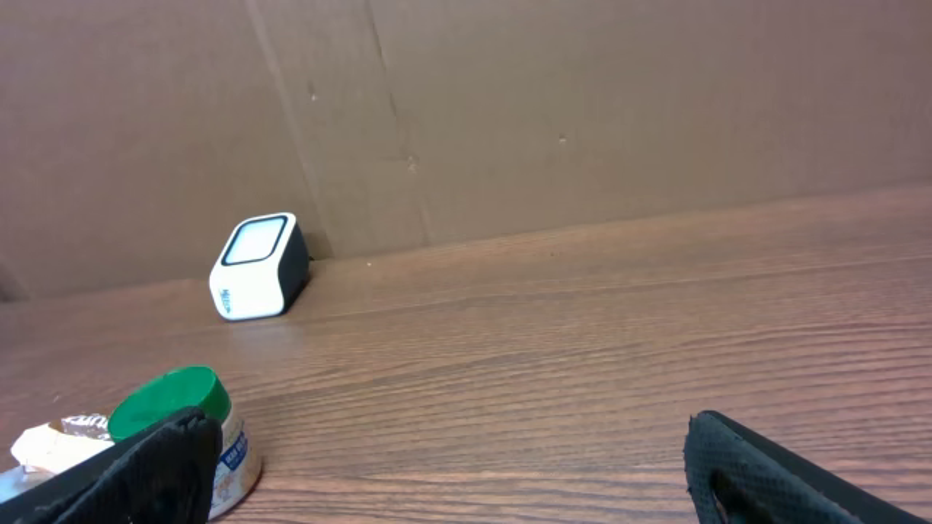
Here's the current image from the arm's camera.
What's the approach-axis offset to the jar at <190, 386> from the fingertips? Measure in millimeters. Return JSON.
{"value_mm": 175}
